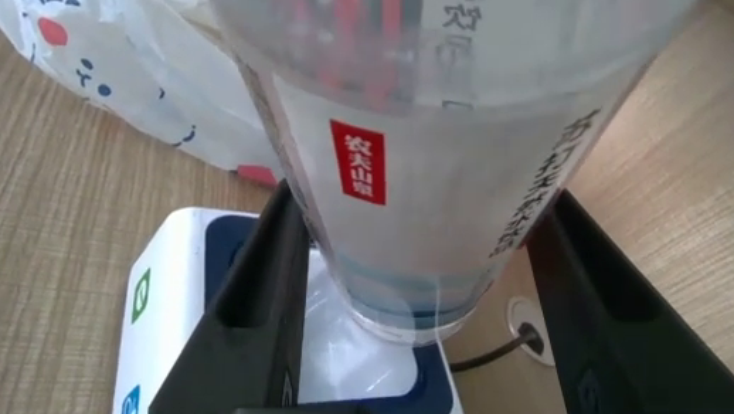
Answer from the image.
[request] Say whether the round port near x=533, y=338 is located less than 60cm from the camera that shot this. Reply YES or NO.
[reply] YES.
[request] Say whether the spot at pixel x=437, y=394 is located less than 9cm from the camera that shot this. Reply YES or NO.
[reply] NO.
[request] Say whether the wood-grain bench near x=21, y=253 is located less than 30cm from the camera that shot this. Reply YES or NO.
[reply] YES.
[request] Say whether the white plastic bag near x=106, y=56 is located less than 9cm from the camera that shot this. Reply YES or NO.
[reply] NO.
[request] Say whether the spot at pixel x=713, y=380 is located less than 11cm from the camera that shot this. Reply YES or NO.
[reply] YES.
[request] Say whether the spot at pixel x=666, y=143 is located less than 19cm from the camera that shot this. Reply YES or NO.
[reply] NO.
